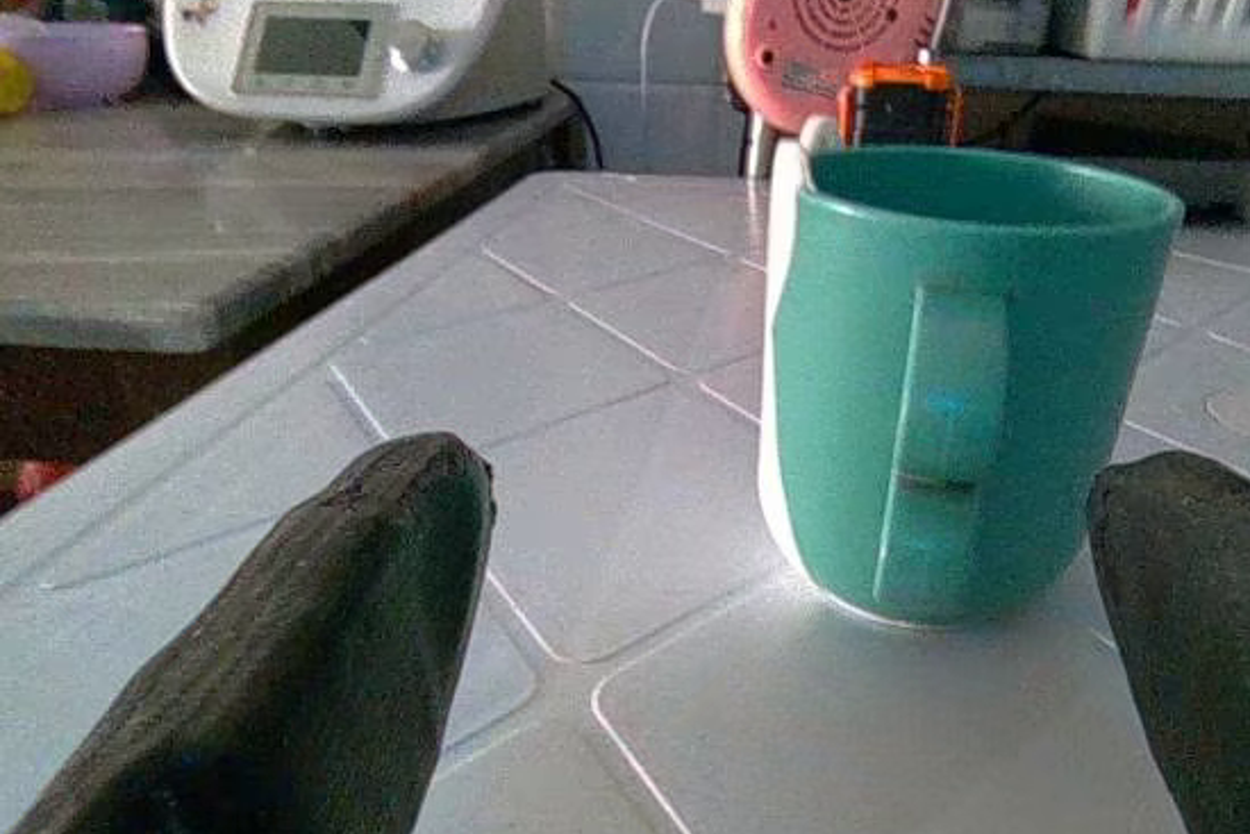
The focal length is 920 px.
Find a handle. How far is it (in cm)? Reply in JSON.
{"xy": [951, 401], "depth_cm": 15.1}
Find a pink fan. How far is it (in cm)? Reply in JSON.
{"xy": [826, 3], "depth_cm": 57.3}
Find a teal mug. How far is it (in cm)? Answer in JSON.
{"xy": [962, 305], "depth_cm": 15.8}
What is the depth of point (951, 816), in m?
0.16
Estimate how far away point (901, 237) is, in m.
0.16
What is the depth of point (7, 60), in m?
0.79
